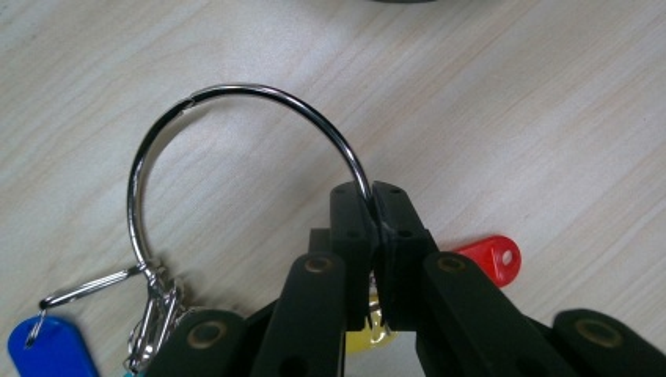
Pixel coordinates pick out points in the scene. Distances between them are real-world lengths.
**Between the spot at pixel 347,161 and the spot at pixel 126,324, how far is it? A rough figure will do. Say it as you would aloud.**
Ten centimetres.

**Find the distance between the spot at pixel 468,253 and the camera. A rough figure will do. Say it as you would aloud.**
Thirteen centimetres.

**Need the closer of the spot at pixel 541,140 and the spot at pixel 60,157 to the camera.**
The spot at pixel 60,157.

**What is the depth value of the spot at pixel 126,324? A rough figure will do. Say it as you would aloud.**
Thirteen centimetres.

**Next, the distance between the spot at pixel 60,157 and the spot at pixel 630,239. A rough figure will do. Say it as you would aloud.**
Twenty-three centimetres.

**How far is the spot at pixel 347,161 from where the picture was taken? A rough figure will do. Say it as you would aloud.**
Thirteen centimetres.

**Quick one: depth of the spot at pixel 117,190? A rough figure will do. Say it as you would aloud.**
Twelve centimetres.

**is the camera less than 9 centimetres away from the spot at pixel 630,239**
No.

